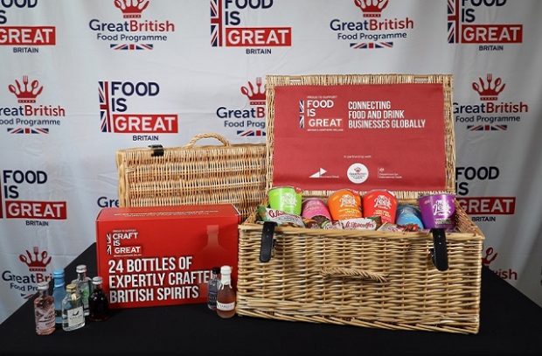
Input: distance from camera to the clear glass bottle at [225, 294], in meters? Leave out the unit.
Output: 1.584
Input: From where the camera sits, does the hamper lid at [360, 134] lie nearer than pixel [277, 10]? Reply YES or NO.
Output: YES
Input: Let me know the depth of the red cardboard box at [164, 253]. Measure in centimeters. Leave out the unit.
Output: 163.5
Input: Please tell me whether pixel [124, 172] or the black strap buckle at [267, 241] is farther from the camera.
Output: pixel [124, 172]
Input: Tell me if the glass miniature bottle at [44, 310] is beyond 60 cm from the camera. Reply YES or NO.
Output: YES
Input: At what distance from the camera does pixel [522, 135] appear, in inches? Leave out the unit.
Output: 100.2
